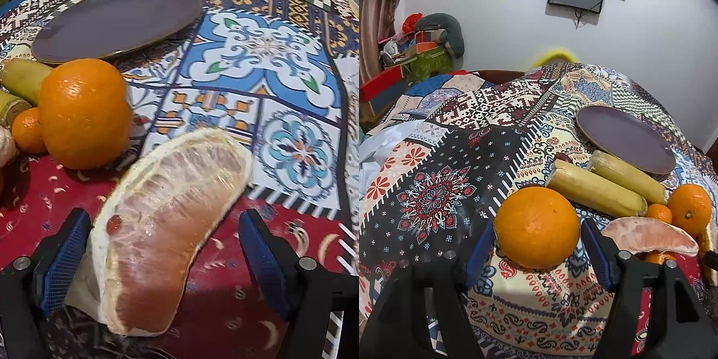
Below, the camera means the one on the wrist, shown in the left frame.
In the real world, how wide is the big pomelo segment at [170, 230]? A rough figure will do. -> approximately 5 centimetres
What's the spatial distance between the dark purple plate at [117, 22] and the big pomelo segment at [170, 230]? A rough figure will do. -> approximately 24 centimetres
Is the big pomelo segment at [170, 230] farther from the camera than the dark purple plate at [117, 22], or is it the other way around? -> the dark purple plate
